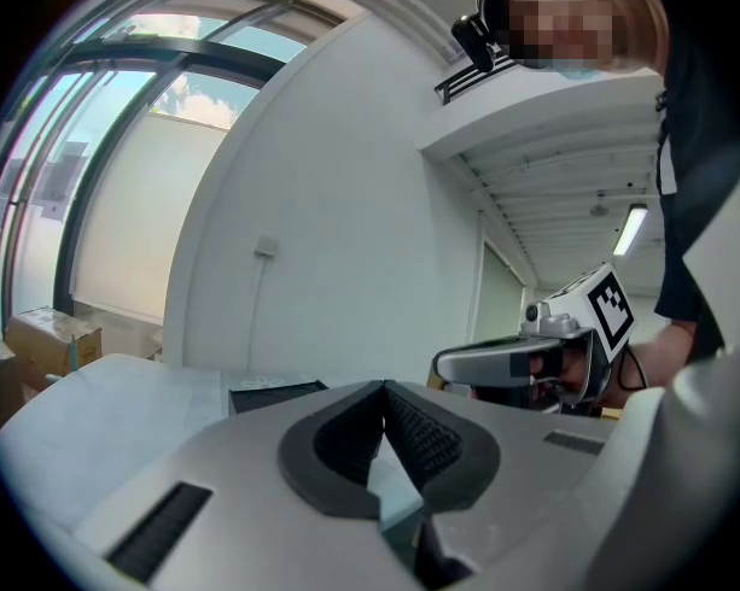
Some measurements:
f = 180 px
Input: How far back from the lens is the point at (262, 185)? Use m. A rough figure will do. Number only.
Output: 0.71
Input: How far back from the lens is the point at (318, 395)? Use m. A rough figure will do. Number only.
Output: 0.09
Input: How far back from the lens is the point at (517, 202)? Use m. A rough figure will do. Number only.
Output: 1.70
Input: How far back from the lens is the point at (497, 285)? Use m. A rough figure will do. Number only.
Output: 2.56
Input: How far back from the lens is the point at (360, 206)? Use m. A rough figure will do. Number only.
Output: 1.00
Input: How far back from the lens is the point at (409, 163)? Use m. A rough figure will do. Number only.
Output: 1.20
